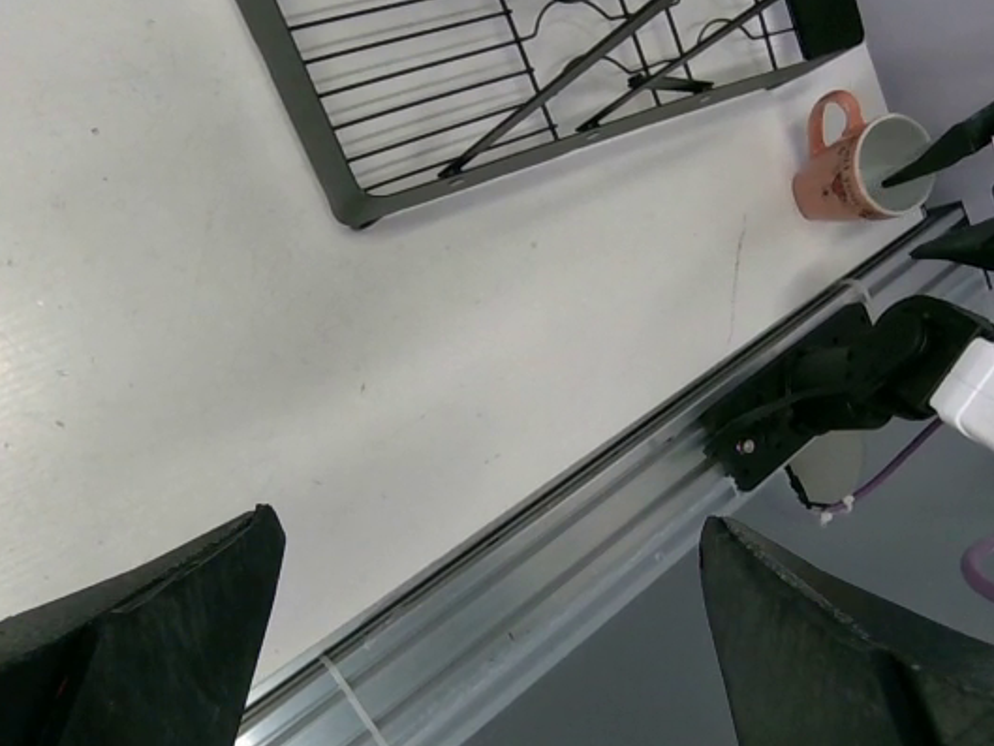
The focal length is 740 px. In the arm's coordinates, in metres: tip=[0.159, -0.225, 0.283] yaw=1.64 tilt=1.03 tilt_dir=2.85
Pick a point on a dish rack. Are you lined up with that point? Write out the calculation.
Dish rack: pixel (421, 93)
Where the gripper would land if lowered vertically: (247, 494)
Error right in the image ≈ 0.086 m
Error up in the image ≈ 0.233 m
Image right, in the arm's axes = (cos(yaw), sin(yaw)) = (cos(1.64), sin(1.64)) = (-0.069, 0.998)
Image up, in the arm's axes = (-sin(yaw), cos(yaw)) = (-0.998, -0.069)
Move = error right × image right + error up × image up = 0.086 × (-0.069, 0.998) + 0.233 × (-0.998, -0.069) = (-0.238, 0.070) m
Goal = tip + move = (0.159, -0.225) + (-0.238, 0.070) = (-0.079, -0.155) m
Length of the move = √((-0.238)² + 0.070²) = 0.248 m
Lined up (within 0.02 m)? 0.248 ≥ 0.02, so no
